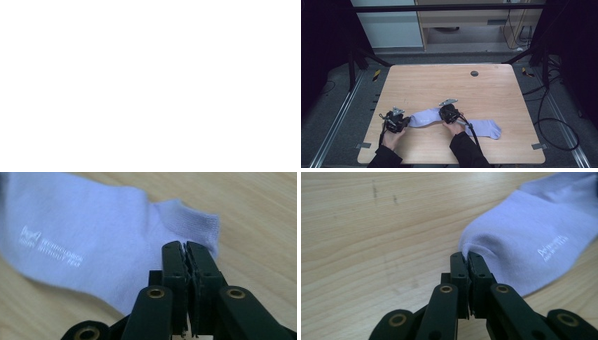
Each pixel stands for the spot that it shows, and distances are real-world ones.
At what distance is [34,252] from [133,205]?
2.72 inches

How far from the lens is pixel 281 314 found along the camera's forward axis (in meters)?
0.117

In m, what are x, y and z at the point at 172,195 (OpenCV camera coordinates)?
(0.019, -0.047, 0.165)

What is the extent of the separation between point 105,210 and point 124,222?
1.9 centimetres

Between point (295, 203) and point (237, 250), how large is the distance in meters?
0.059

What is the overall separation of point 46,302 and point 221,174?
0.160 m

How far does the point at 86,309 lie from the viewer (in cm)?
13.4

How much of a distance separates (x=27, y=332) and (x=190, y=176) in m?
0.160

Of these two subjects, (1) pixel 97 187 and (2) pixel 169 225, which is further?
(1) pixel 97 187

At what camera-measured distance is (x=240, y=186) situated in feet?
0.523

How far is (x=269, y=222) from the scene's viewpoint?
5.60 inches

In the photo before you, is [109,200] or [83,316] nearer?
[83,316]

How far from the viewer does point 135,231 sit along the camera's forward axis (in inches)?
5.36

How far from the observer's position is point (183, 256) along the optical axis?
0.097 metres

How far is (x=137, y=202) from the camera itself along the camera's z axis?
153 mm

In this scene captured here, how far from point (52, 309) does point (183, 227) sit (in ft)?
0.322

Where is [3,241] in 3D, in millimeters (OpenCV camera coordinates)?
(-96, -10, 148)

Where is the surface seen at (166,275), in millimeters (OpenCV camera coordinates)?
(7, 7, 79)

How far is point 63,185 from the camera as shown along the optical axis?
0.164 m

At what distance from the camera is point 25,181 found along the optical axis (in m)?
0.156
